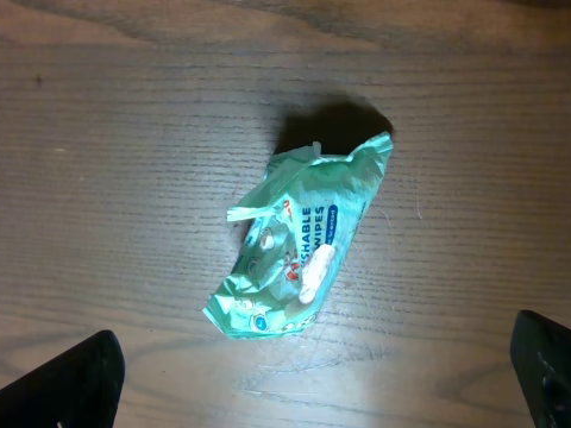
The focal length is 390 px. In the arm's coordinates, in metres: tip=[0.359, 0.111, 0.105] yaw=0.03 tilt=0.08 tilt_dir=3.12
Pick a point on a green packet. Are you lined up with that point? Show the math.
Green packet: pixel (309, 201)
Going straight down, the gripper lands at: (319, 227)
Offset right in the image ≈ -0.004 m
Offset up in the image ≈ 0.011 m
Image right, in the arm's axes = (cos(yaw), sin(yaw)) = (cos(0.03), sin(0.03)) = (1.000, 0.030)
Image up, in the arm's axes = (-sin(yaw), cos(yaw)) = (-0.030, 1.000)
Move = offset right × image right + offset up × image up = -0.004 × (1.000, 0.030) + 0.011 × (-0.030, 1.000) = (-0.004, 0.011) m
Target = tip + move = (0.359, 0.111) + (-0.004, 0.011) = (0.355, 0.122) m
Length of the move = √((-0.004)² + 0.011²) = 0.012 m
Lined up (within 0.02 m)? 0.012 < 0.02, so yes
